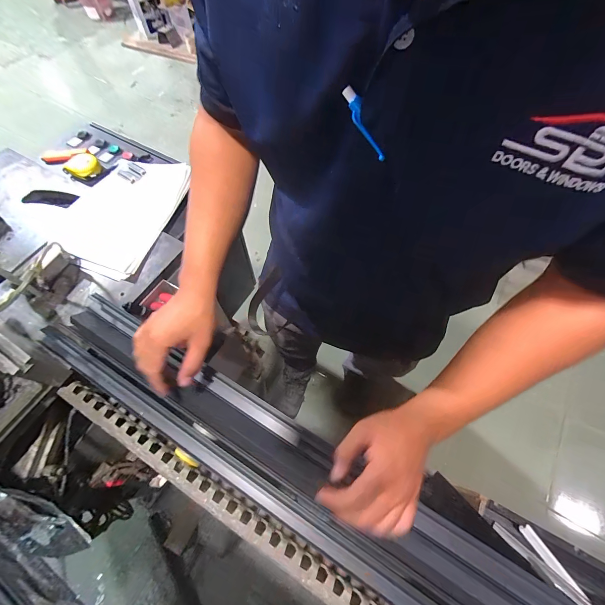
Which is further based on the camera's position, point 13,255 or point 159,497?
point 159,497

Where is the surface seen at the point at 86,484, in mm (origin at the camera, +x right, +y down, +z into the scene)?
(-471, 397, 661)

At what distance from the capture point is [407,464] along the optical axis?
346mm

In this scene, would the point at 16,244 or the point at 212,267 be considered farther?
the point at 16,244

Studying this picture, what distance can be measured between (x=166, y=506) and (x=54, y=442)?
851 mm

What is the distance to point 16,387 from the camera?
1.606ft

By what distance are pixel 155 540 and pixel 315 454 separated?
114.3 centimetres

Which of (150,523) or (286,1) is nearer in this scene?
(286,1)

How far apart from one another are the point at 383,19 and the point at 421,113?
5.4 cm

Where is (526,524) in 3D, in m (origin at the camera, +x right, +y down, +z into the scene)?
(0.657, 0.650, 0.886)

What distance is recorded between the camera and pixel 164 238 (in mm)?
643

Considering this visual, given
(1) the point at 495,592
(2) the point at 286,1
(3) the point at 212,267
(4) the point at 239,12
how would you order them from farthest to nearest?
(1) the point at 495,592, (3) the point at 212,267, (4) the point at 239,12, (2) the point at 286,1

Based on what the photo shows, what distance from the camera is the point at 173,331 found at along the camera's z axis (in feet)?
1.310

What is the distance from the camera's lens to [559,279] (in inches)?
12.65

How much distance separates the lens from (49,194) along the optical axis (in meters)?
0.735

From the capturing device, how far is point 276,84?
240 millimetres

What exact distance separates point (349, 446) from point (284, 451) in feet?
0.431

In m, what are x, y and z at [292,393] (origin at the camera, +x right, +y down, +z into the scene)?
(-0.046, 0.401, 1.332)

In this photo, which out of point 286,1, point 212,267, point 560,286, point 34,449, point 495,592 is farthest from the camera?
point 495,592

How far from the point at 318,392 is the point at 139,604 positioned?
99.4cm

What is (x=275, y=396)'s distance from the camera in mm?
1346

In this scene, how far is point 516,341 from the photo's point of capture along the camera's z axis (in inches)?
13.50

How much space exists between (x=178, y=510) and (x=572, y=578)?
4.342ft
